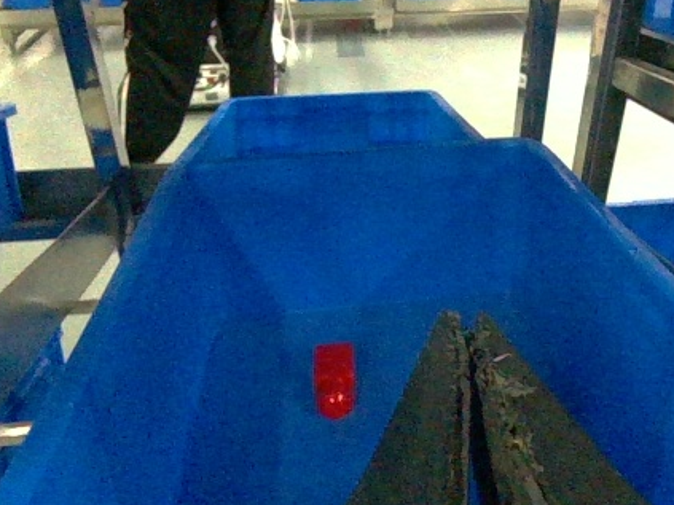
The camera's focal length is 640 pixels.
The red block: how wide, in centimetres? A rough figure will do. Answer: 3 centimetres
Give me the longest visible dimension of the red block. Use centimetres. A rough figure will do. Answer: 6 centimetres
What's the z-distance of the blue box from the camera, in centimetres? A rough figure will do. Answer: 38 centimetres
